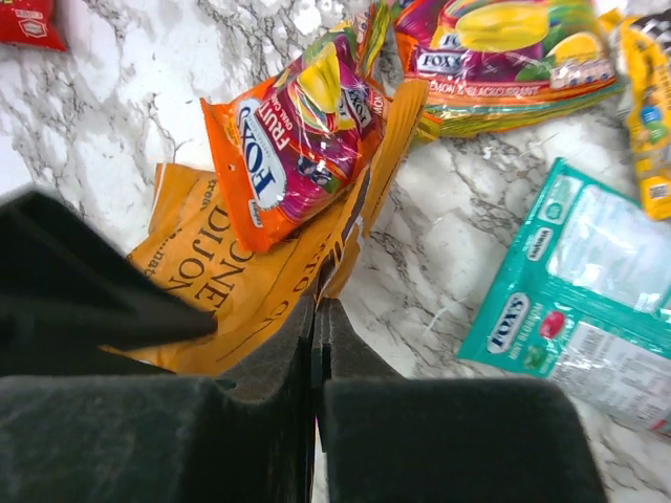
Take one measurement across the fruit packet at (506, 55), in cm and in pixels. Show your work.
Actual span ≈ 11.6 cm
Opposite edges: (404, 73), (603, 40)
Span in pixels = √((603 - 404)² + (73 - 40)²) = 202 px
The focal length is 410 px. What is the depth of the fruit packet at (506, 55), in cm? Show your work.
Depth = focal length × actual span / span in pixels = 410 × 11.6 / 202 = 23.5 cm
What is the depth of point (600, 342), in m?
0.235
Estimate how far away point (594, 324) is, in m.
0.236
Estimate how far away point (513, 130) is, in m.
0.278
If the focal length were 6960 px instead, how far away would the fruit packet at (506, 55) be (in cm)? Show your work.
Depth = focal length × actual span / span in pixels = 6960 × 11.6 / 202 = 399.7 cm
